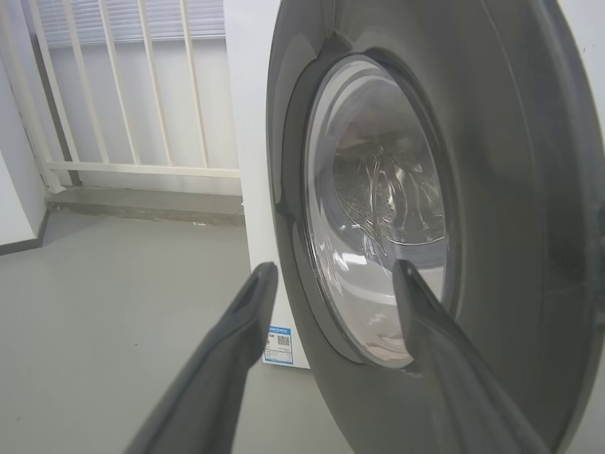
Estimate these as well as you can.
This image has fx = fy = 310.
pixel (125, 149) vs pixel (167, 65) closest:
pixel (167, 65)
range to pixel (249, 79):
448 mm
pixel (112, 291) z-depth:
1027 mm
